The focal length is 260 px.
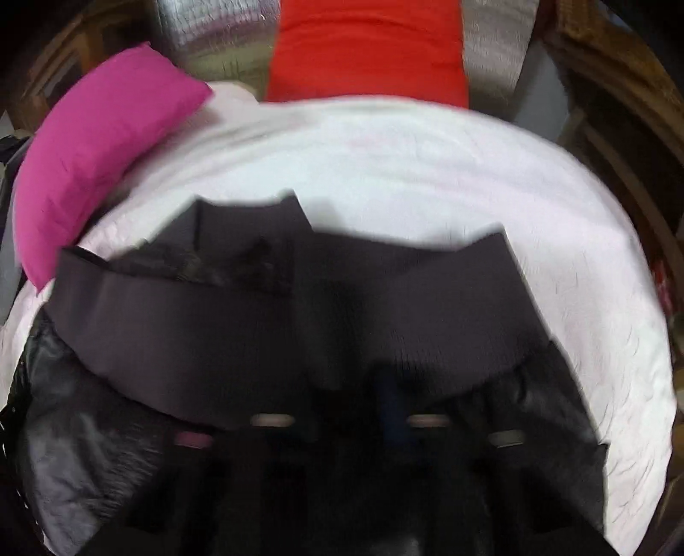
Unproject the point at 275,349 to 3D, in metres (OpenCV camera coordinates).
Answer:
(-0.031, 0.021, 0.111)

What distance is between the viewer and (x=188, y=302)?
0.119 metres

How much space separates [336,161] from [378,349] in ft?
0.562

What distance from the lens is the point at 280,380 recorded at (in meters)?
0.106

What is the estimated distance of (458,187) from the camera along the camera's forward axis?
0.192 meters

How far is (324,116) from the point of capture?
9.95 inches

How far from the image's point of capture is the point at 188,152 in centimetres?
22.9

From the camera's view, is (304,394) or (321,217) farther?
(321,217)

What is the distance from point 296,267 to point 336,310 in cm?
3.2

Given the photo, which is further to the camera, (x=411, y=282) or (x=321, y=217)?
(x=321, y=217)

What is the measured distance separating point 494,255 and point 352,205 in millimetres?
100

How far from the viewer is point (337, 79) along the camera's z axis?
0.315 m

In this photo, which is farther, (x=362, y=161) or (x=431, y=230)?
(x=362, y=161)

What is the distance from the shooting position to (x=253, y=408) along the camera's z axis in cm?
10.0

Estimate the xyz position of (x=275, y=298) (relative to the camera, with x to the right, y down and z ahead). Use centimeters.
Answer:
(-3.4, -0.1, 12.4)

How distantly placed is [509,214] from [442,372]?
16.2 centimetres

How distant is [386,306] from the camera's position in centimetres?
12.4

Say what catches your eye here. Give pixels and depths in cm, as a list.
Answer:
- jacket [278,325]: 11.6 cm
